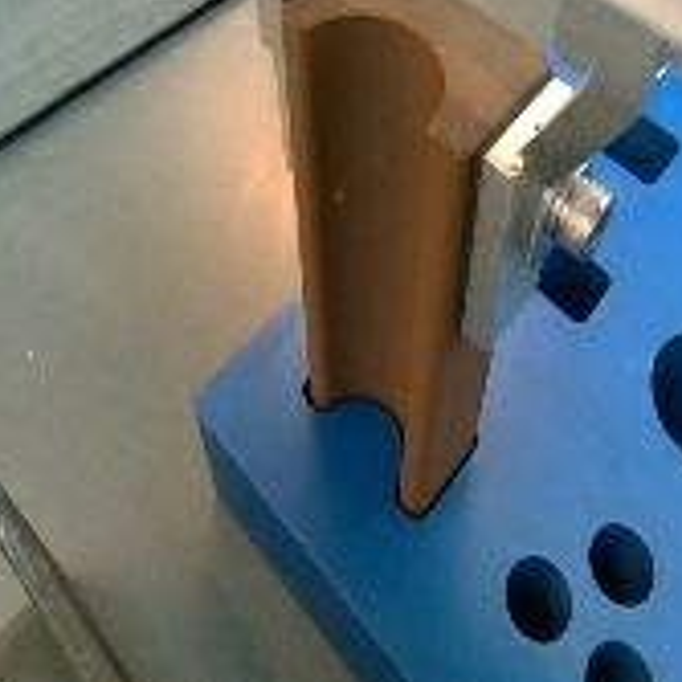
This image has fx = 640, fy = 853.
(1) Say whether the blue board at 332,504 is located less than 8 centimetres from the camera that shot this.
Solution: no
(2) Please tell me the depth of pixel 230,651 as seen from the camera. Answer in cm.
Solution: Somewhere near 20.8 centimetres.
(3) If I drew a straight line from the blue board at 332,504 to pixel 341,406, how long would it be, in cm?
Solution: They're about 2.4 centimetres apart.
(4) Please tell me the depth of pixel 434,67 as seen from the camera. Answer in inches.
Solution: It's about 4.4 inches away.
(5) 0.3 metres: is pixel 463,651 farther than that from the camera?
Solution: no
